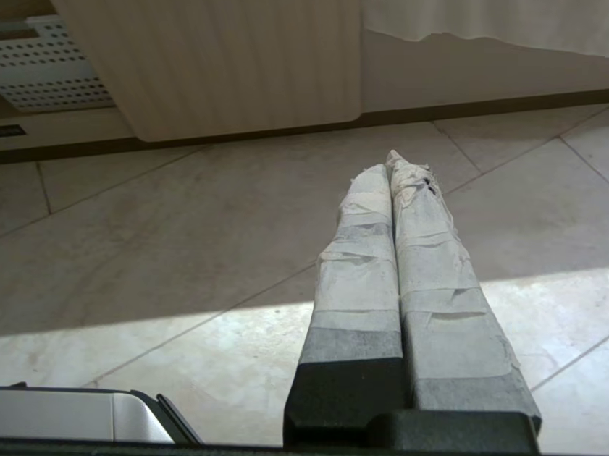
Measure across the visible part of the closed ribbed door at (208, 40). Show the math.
Real size ≈ 41.8 cm
Endpoints: (75, 40), (360, 40)
Apparent size = 360 − 75 = 285 px
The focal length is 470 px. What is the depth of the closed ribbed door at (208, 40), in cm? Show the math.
Distance from the camera = focal length × real size ÷ apparent size = 470 × 41.8 ÷ 285 = 68.9 cm
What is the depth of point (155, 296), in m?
0.765
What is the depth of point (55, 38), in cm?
74.6
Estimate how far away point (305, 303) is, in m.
0.753
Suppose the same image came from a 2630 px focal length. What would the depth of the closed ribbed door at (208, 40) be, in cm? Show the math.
Distance from the camera = focal length × real size ÷ apparent size = 2630 × 41.8 ÷ 285 = 385.7 cm
